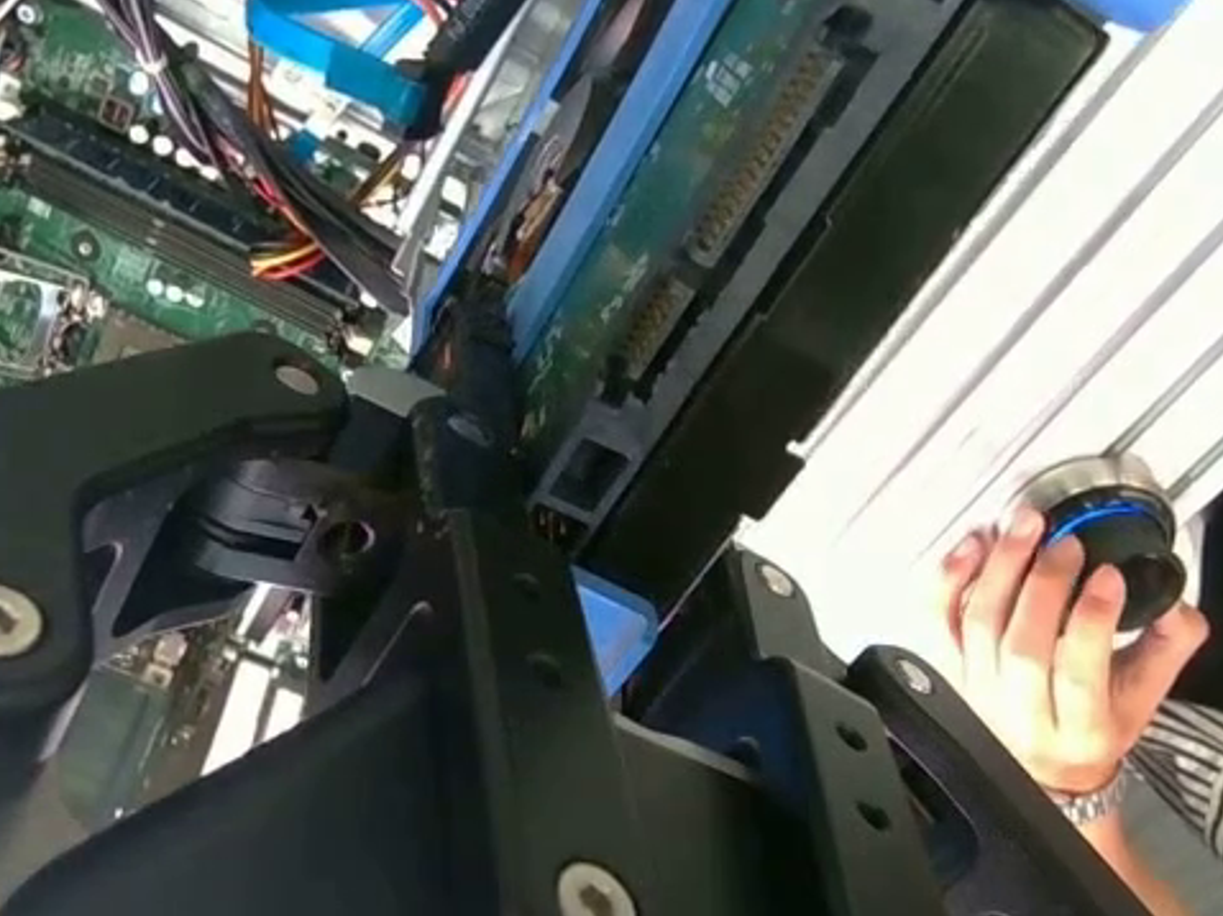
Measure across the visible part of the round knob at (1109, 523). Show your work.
Actual span: about 7.4 cm
Opposite edges: (1061, 460), (1171, 604)
Apparent span = sqrt((1171 - 1061)^2 + (604 - 460)^2) = 181 px
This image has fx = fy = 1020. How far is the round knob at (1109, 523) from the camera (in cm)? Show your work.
Depth = focal length * actual span / apparent span = 1020 * 7.4 / 181 = 41.7 cm
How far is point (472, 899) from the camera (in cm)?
6.3
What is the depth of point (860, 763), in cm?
8.7
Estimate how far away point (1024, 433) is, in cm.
44.8
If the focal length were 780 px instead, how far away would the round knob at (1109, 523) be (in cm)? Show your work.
Depth = focal length * actual span / apparent span = 780 * 7.4 / 181 = 31.9 cm
